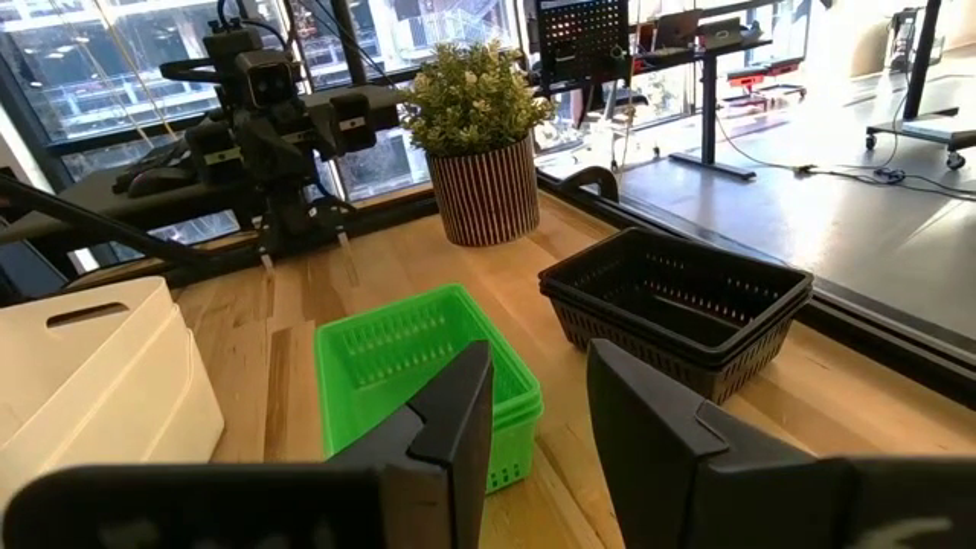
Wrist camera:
If the gripper moves 500 mm in the direction it points, is it still short of the black slotted basket located at (696,305), or not? (yes/no)
No.
Say the depth of the green basket located at (385,348). A rough figure will do.
About 378 mm.
How far apart sideways are the gripper tips and the black slotted basket located at (696,305), and in what direction? A rough figure will do.
157 mm right.
How far must the arm move sideways so the gripper is aligned with the green basket located at (385,348)? A rough figure will do.
95 mm left.
